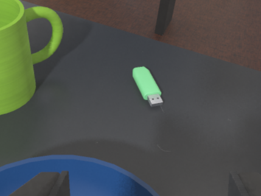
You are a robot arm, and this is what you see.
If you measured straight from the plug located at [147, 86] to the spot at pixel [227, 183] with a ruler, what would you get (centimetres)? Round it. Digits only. 12
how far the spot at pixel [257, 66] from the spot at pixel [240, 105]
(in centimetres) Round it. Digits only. 172
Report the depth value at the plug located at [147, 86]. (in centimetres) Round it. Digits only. 30
